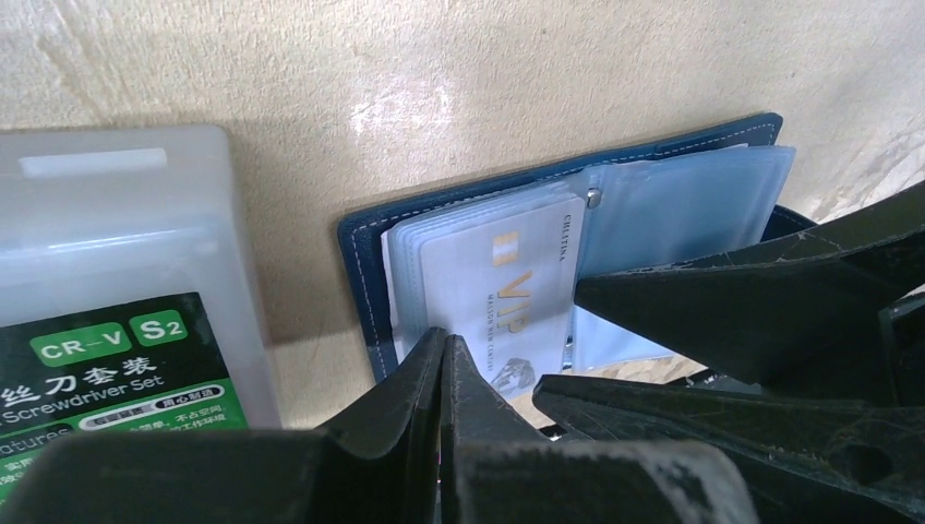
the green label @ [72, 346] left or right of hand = Left
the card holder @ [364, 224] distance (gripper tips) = 2 inches
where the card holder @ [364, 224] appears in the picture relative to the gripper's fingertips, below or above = Above
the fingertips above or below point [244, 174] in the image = Below
